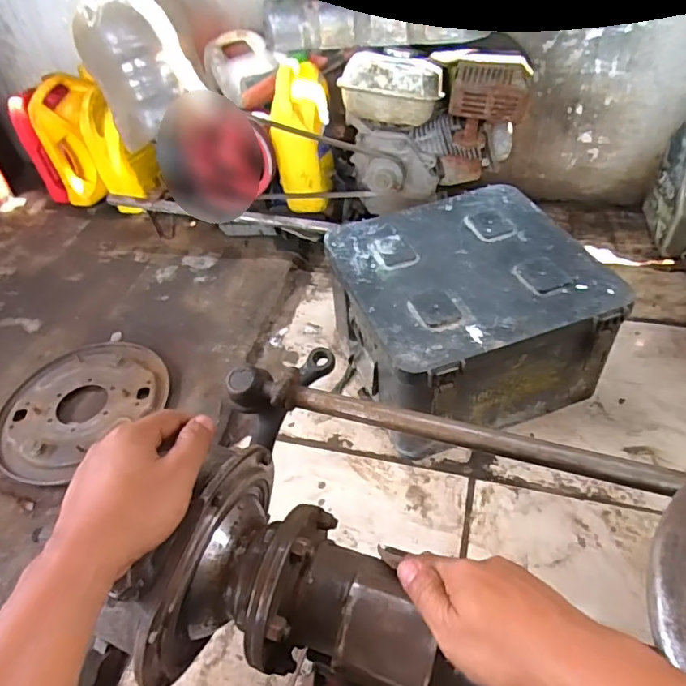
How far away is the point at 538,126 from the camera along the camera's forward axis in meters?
1.128

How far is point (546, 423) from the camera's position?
85.0 centimetres

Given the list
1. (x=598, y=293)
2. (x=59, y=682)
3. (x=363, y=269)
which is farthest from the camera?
(x=363, y=269)

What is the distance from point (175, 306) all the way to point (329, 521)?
756 millimetres

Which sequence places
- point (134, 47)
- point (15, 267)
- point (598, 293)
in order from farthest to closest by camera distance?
1. point (15, 267)
2. point (134, 47)
3. point (598, 293)

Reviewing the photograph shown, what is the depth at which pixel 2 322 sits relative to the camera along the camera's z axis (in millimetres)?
1096

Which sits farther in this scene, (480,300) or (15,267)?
(15,267)

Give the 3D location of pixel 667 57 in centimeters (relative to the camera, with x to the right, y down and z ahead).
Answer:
(60.4, -53.0, 95.9)

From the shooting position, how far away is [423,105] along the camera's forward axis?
3.070 feet

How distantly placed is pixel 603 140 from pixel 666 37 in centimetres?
20.8

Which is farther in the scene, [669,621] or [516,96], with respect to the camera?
[516,96]

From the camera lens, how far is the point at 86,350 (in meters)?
0.993

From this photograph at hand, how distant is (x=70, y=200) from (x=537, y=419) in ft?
3.899

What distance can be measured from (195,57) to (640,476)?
1081 mm

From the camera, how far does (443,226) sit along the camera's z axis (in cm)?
87.5

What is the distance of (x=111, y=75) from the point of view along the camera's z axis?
99.6 cm

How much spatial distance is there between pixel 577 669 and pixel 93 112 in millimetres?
1299

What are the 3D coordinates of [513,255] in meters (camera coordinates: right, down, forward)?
(0.269, -0.139, 0.813)

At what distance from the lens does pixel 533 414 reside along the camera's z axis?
2.762 feet

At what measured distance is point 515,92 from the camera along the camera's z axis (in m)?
0.846

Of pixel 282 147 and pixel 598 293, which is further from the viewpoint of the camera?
pixel 282 147

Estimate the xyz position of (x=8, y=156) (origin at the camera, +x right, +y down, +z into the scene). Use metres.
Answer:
(-0.865, -0.481, 1.333)

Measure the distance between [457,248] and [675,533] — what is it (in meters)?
0.556
